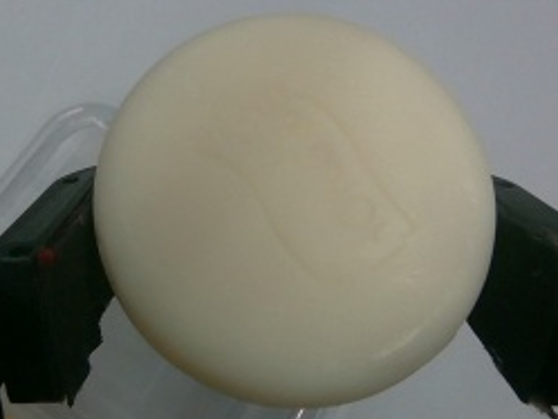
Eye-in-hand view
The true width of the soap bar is 2.4 in.
